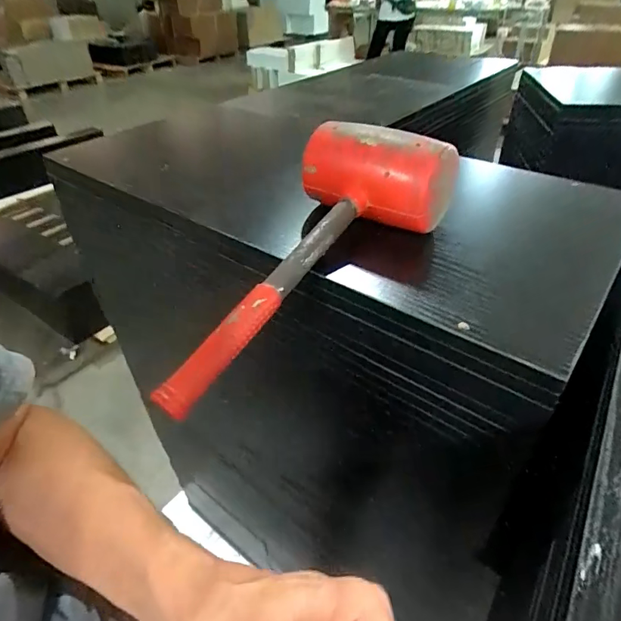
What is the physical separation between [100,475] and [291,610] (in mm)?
162

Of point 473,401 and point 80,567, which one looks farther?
point 473,401

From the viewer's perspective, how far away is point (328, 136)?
397 millimetres

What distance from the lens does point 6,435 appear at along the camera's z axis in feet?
0.955

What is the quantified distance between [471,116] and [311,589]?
3.059 feet

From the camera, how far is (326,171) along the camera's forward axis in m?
0.391

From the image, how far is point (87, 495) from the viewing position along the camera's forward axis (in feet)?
0.870

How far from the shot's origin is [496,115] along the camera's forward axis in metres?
0.934

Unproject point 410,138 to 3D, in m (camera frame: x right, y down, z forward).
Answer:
(0.084, -0.144, 0.365)

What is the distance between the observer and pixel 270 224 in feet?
1.578

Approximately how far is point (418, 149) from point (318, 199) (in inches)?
4.15

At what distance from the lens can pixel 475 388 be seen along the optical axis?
313 millimetres

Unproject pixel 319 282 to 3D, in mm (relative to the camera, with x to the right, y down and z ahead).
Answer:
(7, -22, 345)

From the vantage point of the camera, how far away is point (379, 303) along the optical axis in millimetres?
319

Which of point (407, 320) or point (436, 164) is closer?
point (407, 320)

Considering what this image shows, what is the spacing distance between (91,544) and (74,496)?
0.100 ft

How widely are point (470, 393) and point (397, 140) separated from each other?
0.691 ft

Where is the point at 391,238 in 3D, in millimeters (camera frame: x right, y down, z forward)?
(73, -64, 391)

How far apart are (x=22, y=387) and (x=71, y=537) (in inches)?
3.98

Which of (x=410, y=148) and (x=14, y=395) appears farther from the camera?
(x=410, y=148)

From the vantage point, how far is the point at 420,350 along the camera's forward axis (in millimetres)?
316
